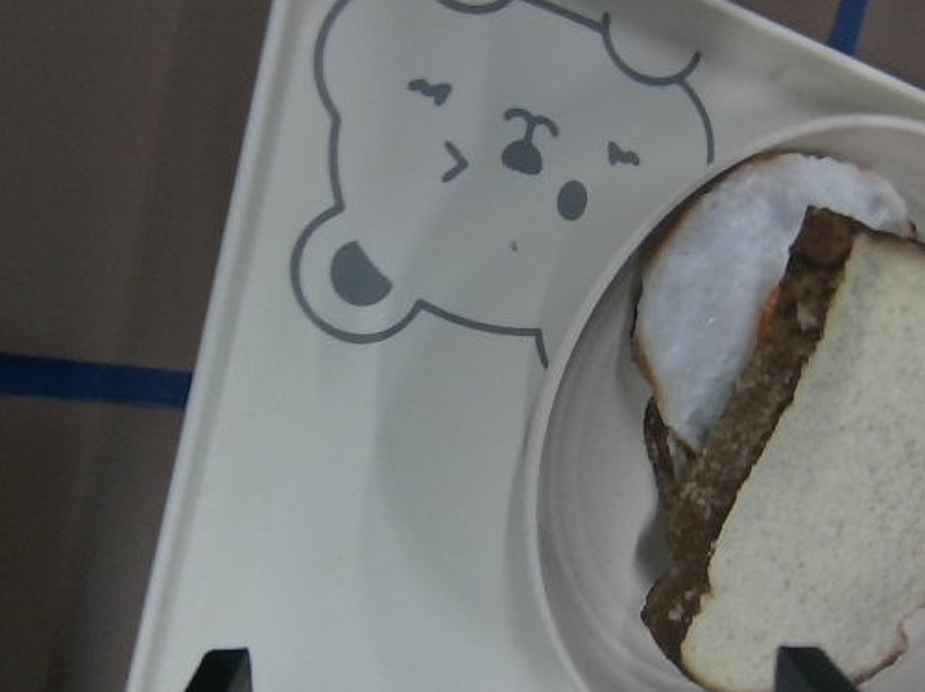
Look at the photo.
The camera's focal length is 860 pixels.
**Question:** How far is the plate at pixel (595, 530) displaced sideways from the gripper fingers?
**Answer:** right: 0.034m

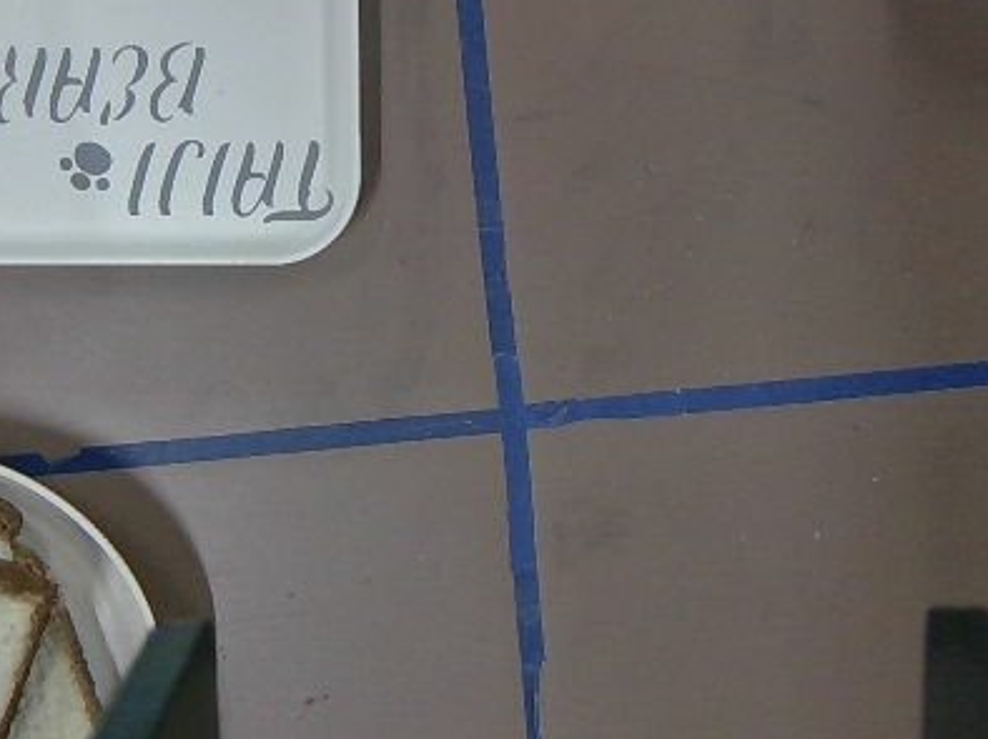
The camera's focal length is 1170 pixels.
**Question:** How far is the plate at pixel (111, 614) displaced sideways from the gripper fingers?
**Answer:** left: 0.162m

